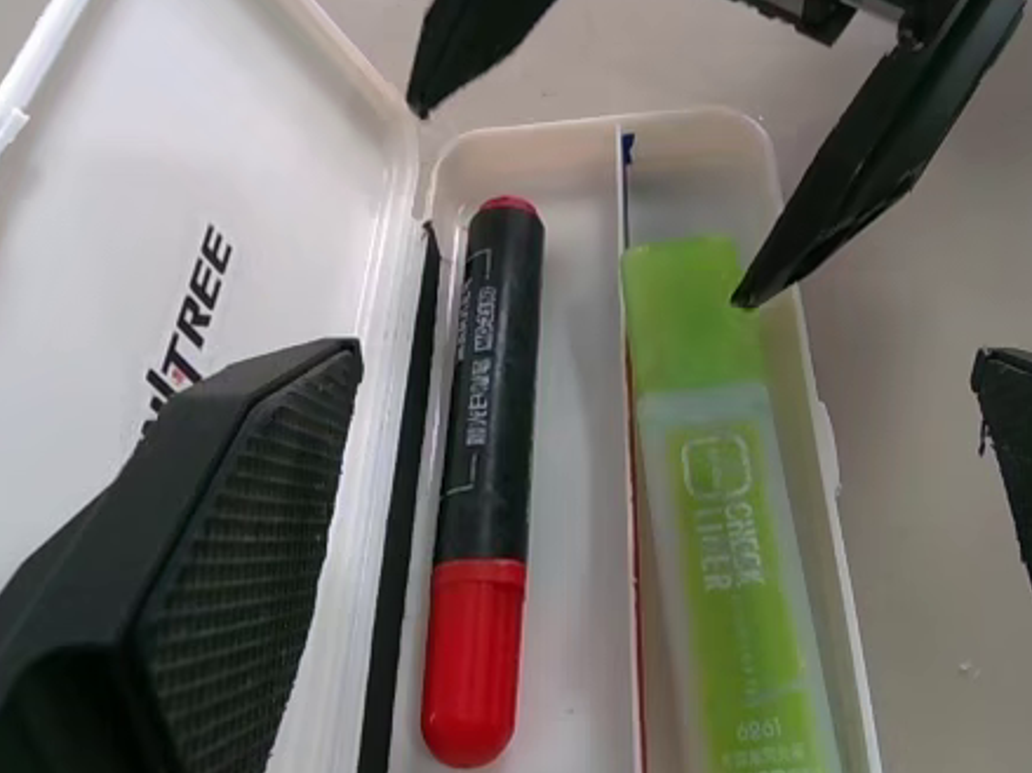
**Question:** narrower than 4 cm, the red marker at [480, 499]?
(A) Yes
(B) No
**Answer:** (A) Yes

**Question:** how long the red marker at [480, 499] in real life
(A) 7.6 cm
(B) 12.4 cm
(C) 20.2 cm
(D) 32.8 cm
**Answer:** (B) 12.4 cm

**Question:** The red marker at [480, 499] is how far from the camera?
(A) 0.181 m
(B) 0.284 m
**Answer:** (A) 0.181 m

